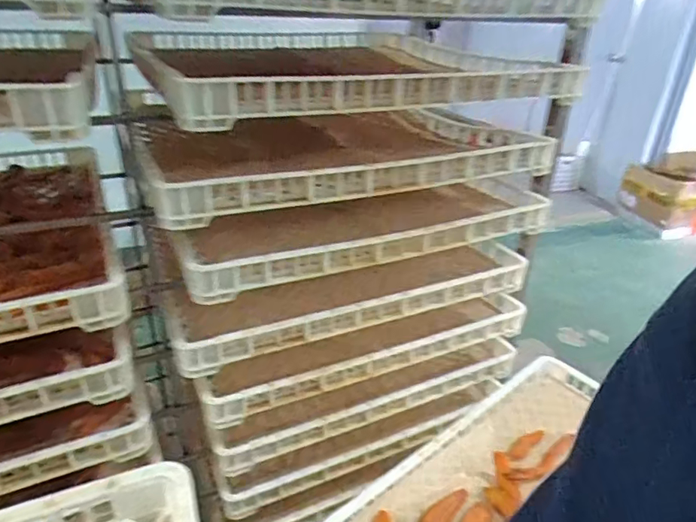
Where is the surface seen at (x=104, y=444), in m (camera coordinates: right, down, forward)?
(-0.361, 0.272, 0.743)

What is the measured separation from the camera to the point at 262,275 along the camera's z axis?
0.736 metres

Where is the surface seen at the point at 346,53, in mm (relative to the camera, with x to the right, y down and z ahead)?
(-3, -547, 1312)

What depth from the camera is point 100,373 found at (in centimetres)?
68.1

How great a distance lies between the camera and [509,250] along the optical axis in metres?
1.058

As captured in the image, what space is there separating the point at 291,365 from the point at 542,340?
1475mm

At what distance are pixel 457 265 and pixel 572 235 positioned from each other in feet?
6.226

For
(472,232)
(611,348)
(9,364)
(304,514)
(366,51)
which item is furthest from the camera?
(611,348)

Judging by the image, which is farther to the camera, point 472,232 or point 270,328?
point 472,232

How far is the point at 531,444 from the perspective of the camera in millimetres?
912

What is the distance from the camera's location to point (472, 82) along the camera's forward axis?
2.482 feet

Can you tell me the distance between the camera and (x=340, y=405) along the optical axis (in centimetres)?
103.0

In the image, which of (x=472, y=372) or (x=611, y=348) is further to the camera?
(x=611, y=348)

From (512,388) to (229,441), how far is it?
57.2cm

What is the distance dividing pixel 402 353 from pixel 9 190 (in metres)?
0.842

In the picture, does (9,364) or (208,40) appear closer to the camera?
(9,364)

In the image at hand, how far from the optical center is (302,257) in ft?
2.482

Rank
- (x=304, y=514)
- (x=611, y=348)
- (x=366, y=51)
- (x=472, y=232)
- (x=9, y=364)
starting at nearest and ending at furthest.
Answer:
(x=9, y=364)
(x=472, y=232)
(x=304, y=514)
(x=366, y=51)
(x=611, y=348)

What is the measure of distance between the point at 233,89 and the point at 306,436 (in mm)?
630

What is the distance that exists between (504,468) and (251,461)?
0.438 m

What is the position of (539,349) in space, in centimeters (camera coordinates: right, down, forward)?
(78.8, 36.4, 203.3)

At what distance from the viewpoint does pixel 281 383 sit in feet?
2.770

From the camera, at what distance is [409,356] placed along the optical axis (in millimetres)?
951
